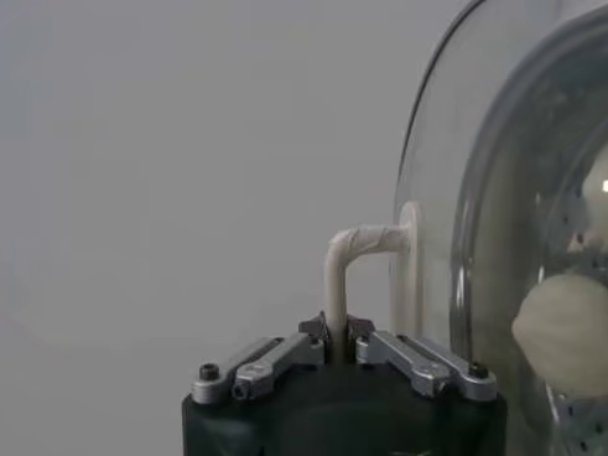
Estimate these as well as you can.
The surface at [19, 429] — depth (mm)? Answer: Estimated at 441 millimeters.
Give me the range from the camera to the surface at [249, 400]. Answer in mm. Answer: About 147 millimeters.
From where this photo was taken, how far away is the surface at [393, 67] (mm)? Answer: Roughly 490 millimeters.
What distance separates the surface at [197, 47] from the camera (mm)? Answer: The surface at [197, 47] sits about 489 millimeters away.
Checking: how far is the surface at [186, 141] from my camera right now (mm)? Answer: Estimated at 473 millimeters.
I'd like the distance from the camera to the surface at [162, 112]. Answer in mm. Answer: Somewhere near 478 millimeters.
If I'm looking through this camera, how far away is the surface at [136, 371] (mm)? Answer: Approximately 450 millimeters.
